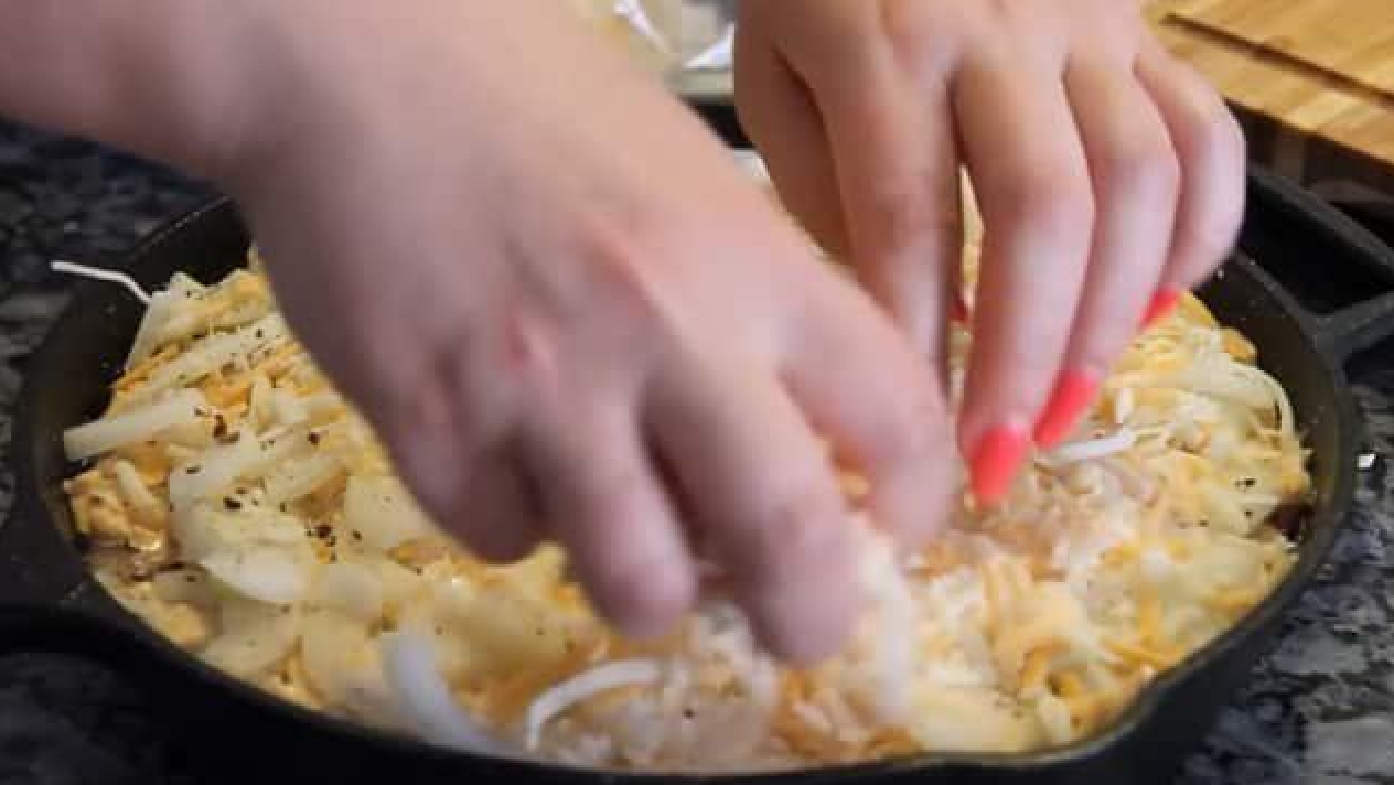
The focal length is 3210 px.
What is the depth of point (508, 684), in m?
0.71
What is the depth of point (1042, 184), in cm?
67.6
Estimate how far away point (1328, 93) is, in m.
0.98
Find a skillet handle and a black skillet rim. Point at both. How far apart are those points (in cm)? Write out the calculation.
Skillet handle: at (1342, 285), depth ≈ 87.2 cm
Black skillet rim: at (700, 781), depth ≈ 63.4 cm
Gap in the image plane ≈ 20.8 cm
Depth gap = 87.2 - 63.4 = 23.8 cm
Distance = √(gap in the image plane² + depth gap²) = √(20.8² + 23.8²) = 31.6 cm
